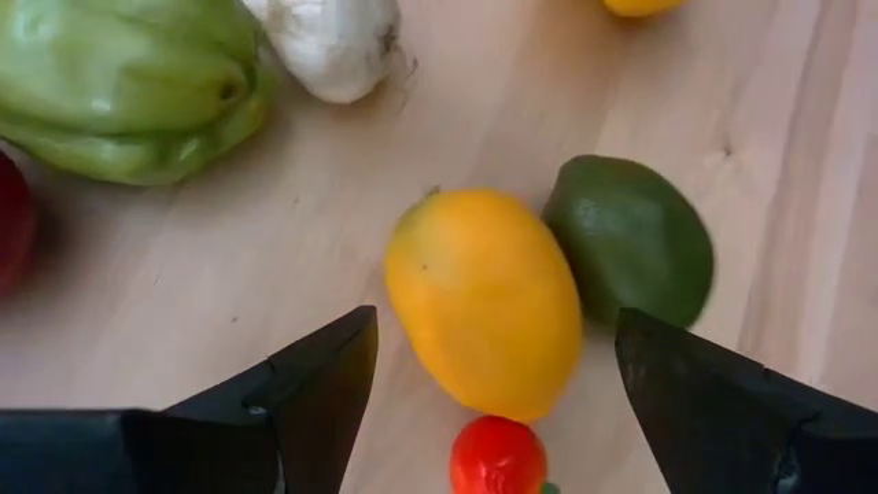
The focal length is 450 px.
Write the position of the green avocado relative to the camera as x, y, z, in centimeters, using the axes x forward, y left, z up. (13.9, -5.9, -0.1)
